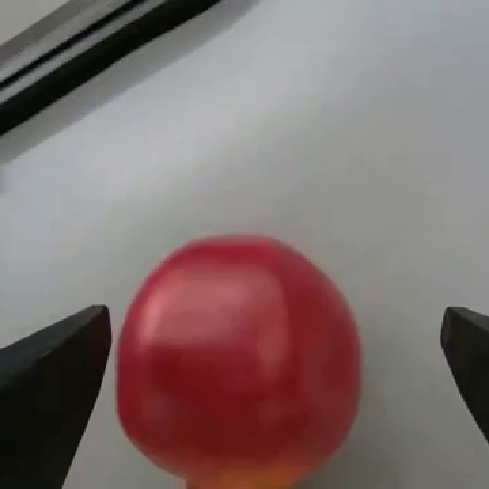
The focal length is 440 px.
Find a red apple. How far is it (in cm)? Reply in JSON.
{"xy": [242, 359], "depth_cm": 11.3}
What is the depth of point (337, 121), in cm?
19.3
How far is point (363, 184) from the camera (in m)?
0.184
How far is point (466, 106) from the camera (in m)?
0.181
